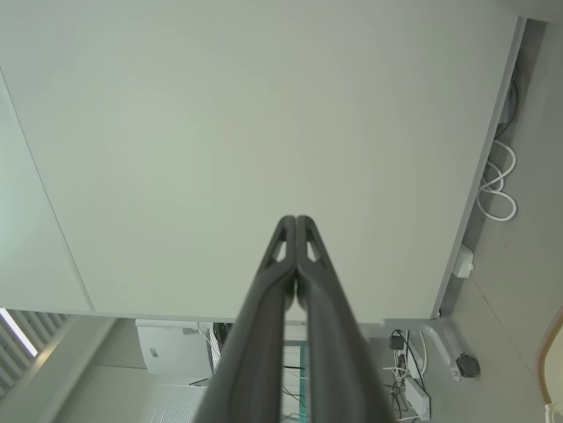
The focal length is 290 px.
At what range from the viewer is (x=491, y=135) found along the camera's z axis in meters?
0.65

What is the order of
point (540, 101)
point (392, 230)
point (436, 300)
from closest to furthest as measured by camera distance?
point (540, 101) < point (392, 230) < point (436, 300)

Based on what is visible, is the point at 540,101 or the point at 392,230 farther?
the point at 392,230

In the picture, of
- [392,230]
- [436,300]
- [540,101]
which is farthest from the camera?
[436,300]

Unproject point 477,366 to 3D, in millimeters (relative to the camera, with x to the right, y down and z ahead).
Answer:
(574, 458, 796)

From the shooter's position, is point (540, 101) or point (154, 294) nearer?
point (540, 101)

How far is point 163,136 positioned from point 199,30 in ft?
0.84

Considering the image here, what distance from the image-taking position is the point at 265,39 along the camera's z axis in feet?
1.98

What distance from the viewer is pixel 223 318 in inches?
39.81

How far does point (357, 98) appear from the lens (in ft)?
2.12

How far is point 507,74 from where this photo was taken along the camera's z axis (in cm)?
59.1

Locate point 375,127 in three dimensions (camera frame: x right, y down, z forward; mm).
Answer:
(223, -200, 672)

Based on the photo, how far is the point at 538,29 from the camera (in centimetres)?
57.4

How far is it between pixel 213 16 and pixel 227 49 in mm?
65

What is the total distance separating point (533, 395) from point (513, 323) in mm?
158

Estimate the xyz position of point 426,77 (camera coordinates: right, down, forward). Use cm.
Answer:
(32.1, -29.7, 61.1)

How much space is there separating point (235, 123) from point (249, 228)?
0.972 ft

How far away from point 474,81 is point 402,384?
1414 millimetres

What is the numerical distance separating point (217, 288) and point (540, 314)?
2.836ft

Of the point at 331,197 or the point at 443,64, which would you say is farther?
the point at 331,197

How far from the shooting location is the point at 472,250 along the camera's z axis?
33.29 inches

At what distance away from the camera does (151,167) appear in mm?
764

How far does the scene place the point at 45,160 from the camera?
76.7 centimetres
